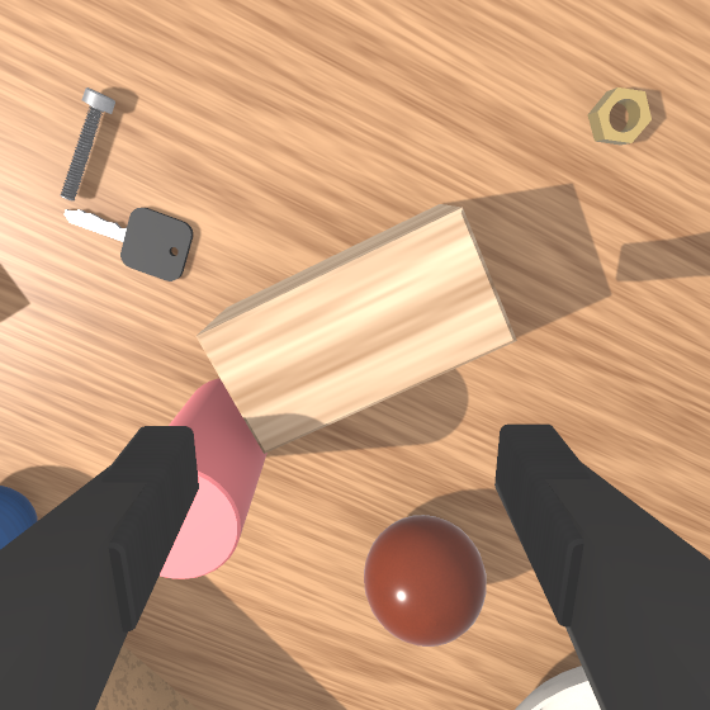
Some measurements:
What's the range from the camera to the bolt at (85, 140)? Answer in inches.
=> The distance between the lens and the bolt at (85, 140) is 8.8 in.
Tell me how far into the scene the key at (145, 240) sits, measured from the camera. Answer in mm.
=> The depth of the key at (145, 240) is 240 mm.
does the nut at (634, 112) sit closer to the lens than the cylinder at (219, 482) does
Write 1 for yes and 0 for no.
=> 0
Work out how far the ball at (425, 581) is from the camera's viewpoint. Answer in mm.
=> The depth of the ball at (425, 581) is 234 mm.
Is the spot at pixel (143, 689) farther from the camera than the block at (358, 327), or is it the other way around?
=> Checking the spot at pixel (143, 689) against the block at (358, 327), the farther from the camera turns out to be the spot at pixel (143, 689).
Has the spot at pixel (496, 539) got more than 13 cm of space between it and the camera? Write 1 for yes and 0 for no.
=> 1
